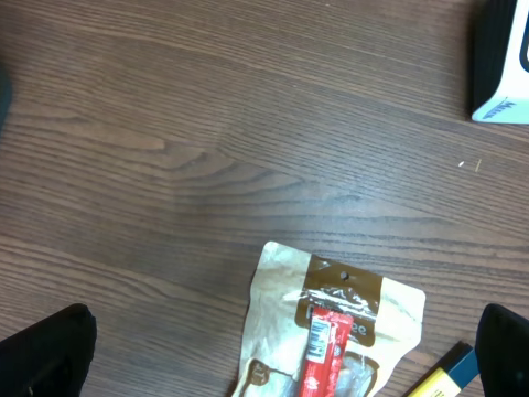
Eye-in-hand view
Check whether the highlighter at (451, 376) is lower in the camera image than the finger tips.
Yes.
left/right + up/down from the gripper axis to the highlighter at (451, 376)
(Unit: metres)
Shift 0.151m right and 0.206m down.
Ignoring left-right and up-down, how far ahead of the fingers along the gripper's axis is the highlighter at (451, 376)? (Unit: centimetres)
Approximately 14.2cm.
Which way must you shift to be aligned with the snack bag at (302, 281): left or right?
Right, judging by the image.
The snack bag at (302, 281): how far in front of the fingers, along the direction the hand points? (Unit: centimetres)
18.3cm ahead.
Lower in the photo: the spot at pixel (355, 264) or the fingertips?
The fingertips are lower in the photo.
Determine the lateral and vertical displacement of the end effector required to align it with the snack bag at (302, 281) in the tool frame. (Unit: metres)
It's 0.019m right and 0.133m down.
